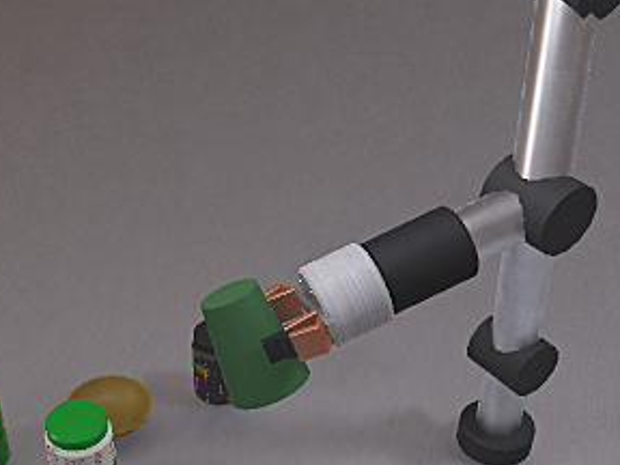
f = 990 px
For this photo, is the spot at (x=332, y=369) or the jar @ (x=82, y=455) closer to the camera? Return JSON.
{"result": "jar @ (x=82, y=455)"}
Say which is more distant from the camera: the spot at (x=41, y=29) or the spot at (x=573, y=117). Return JSON.
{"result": "spot at (x=41, y=29)"}
How far back from the lens is the spot at (x=474, y=416) (inches)? Return JSON.
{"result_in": 44.9}
the spot at (x=511, y=392) vs the spot at (x=248, y=369), which is further away
Return JSON.
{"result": "spot at (x=511, y=392)"}
Could you work out the distance between the jar @ (x=82, y=455) and the spot at (x=287, y=377) (inches)? Return JSON.
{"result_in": 11.6}
